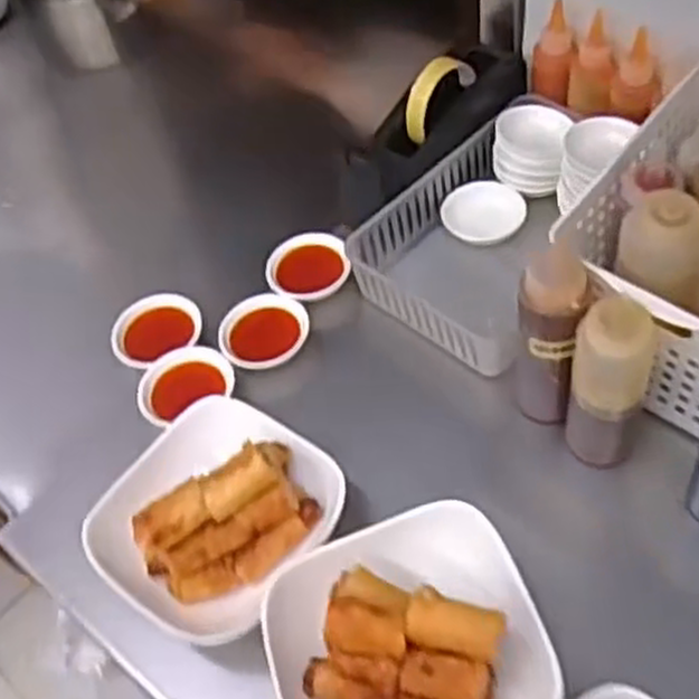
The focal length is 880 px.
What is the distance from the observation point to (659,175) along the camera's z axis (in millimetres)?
580

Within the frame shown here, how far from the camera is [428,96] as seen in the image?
2.479 feet

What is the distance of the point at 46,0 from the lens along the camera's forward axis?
112.7 cm

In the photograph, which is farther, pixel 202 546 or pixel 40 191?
pixel 40 191

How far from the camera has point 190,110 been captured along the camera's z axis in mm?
1240

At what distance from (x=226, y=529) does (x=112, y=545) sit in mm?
79

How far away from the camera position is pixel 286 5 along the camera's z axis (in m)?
1.134

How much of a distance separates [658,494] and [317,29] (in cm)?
75.8

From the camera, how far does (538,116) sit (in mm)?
756

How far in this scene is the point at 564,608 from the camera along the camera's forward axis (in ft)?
2.804

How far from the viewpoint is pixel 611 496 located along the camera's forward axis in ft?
2.172

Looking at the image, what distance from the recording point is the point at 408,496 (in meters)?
0.830

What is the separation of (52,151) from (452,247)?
2.230 feet

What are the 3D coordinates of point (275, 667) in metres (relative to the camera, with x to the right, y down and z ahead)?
(-0.041, 0.181, 0.519)

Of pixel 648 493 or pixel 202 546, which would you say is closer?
pixel 202 546

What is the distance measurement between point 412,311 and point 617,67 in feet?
0.935

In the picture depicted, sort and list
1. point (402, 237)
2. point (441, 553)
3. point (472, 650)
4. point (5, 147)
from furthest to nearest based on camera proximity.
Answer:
point (5, 147) → point (402, 237) → point (441, 553) → point (472, 650)

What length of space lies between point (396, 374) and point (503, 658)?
1.044 feet

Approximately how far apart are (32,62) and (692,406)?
939mm

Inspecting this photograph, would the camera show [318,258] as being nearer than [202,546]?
No

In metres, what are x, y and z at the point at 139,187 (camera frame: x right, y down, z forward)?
(-0.326, -0.254, 1.376)

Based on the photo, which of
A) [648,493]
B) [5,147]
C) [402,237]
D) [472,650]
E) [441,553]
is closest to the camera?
[472,650]

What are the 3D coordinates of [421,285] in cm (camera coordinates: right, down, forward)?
(6.3, -5.6, 76.1)
